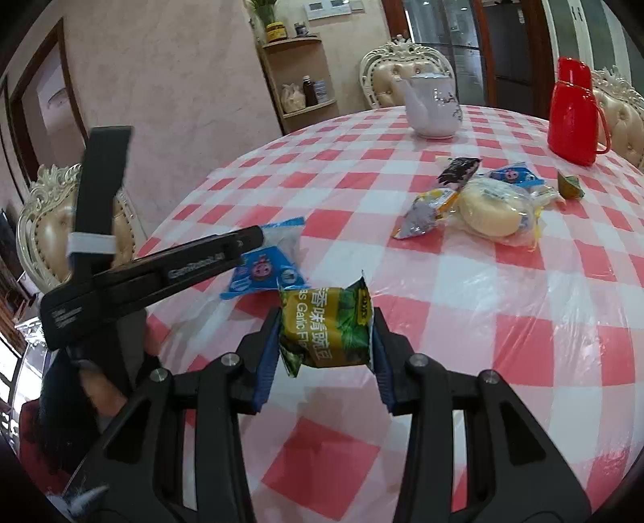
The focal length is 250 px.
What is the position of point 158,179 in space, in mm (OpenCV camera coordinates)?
(-833, -355, 997)

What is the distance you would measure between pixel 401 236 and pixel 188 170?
1115mm

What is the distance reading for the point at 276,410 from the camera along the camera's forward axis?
0.137 m

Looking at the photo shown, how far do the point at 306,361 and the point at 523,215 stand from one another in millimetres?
219

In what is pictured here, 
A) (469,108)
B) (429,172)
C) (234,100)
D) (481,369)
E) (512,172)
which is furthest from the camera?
(234,100)

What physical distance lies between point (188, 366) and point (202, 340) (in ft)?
0.094

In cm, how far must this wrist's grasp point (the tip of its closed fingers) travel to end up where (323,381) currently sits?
5.5

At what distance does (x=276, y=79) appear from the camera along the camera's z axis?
37.97 inches

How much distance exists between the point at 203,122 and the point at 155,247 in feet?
2.586

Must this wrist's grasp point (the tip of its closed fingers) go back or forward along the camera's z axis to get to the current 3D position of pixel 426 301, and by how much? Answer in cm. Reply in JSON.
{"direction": "forward", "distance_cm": 4.8}

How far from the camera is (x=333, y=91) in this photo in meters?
1.112

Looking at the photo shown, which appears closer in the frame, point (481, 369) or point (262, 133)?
point (481, 369)

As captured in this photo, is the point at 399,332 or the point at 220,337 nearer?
the point at 399,332

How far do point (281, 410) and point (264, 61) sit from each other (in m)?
1.146

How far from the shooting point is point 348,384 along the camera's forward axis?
14.3 centimetres

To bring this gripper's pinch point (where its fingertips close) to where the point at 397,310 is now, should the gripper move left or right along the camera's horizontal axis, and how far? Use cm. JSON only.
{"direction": "right", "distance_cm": 5.4}

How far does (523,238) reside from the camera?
0.180 m

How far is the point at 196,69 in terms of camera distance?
72.3 centimetres

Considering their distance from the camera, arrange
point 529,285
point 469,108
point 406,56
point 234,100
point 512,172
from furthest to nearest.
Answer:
1. point 406,56
2. point 234,100
3. point 469,108
4. point 512,172
5. point 529,285

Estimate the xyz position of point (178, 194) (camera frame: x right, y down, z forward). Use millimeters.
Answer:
(-742, -281, 1070)

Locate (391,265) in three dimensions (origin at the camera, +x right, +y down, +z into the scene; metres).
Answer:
(0.059, 0.014, 0.215)

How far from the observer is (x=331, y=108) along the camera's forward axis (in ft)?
3.747

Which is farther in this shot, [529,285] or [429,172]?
[429,172]

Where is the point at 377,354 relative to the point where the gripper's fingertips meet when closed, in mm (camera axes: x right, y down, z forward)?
(19, 4, -41)

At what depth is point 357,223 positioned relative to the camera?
10.84 inches

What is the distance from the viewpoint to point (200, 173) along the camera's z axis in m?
1.023

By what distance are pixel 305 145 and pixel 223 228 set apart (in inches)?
13.46
